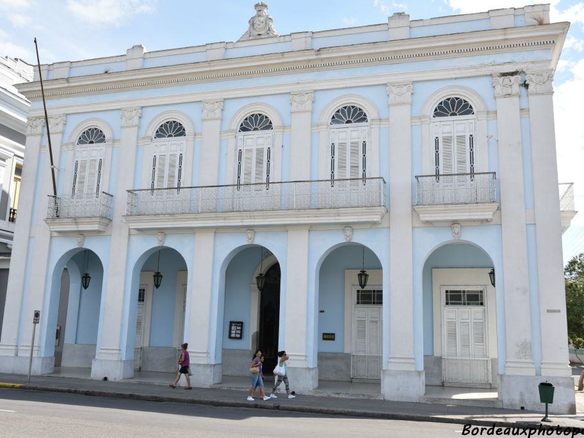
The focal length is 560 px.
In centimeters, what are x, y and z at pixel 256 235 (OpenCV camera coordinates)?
(-102, 49, 1634)

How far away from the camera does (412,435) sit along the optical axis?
9494 mm

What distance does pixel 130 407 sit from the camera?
1205 cm

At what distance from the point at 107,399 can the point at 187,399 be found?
1.92 metres

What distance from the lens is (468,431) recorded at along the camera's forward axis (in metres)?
10.3

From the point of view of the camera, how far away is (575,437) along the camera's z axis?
32.9ft

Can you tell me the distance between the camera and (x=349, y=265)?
58.2 feet

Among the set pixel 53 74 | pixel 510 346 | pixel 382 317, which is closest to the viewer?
pixel 510 346

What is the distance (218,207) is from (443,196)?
6.39m

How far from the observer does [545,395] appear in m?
11.7

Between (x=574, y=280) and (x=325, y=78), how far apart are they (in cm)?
4222

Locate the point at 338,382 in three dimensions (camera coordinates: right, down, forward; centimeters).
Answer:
(139, 489, 1684)

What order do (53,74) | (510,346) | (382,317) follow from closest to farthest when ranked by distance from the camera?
(510,346)
(382,317)
(53,74)

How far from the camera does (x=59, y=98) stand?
63.5 feet

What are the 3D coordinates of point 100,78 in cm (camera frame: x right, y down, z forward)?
(-624, -459, 1856)

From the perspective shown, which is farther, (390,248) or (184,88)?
(184,88)

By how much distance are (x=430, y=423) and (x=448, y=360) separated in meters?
5.01

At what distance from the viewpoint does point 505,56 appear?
1516 cm

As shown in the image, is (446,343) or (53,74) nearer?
(446,343)

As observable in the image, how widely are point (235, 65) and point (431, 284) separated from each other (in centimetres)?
890

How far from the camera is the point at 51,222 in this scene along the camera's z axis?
17.8m

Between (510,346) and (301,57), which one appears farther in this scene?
(301,57)

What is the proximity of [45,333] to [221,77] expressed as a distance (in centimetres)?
973
